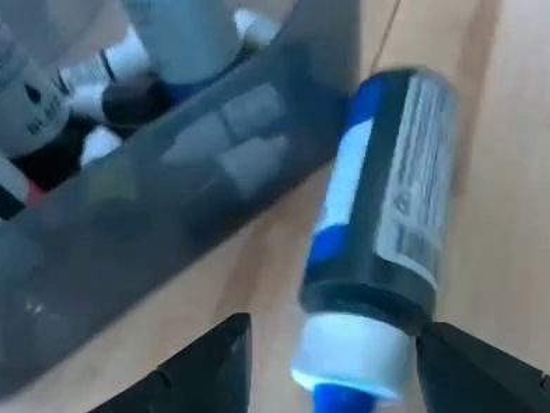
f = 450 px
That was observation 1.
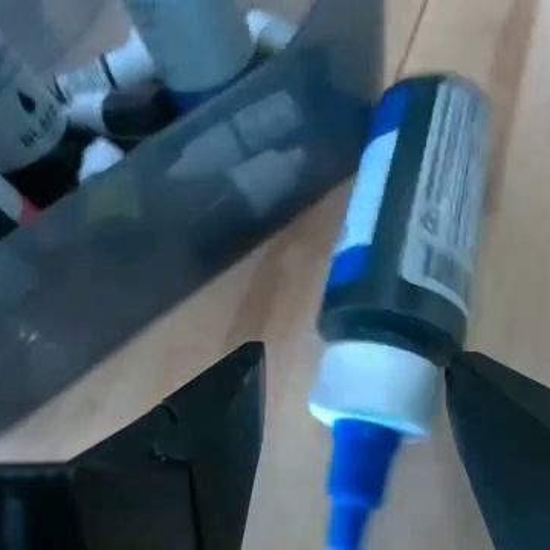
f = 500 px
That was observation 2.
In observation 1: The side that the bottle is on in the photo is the right.
